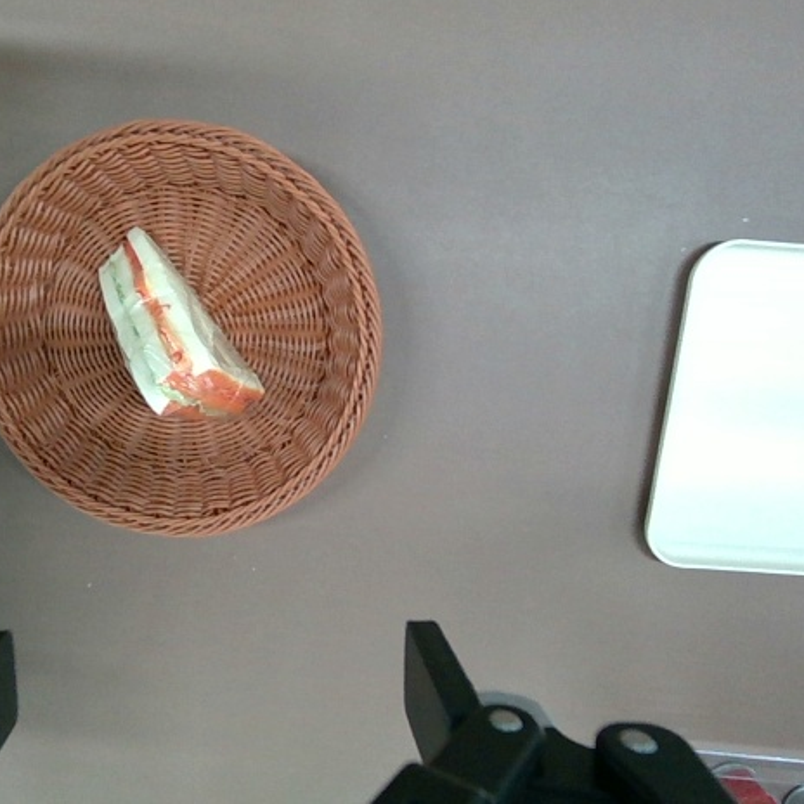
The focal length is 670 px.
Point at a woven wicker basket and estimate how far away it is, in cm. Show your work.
Location: (267, 250)
Opposite edges: (175, 122), (175, 534)
Span in pixels = 534 - 122 = 412 px
Physical span ≈ 29.1 cm
Depth = focal length × physical span / span in pixels = 670 × 29.1 / 412 = 47.3 cm
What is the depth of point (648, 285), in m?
0.514
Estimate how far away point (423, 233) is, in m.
0.509
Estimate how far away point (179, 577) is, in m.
0.565
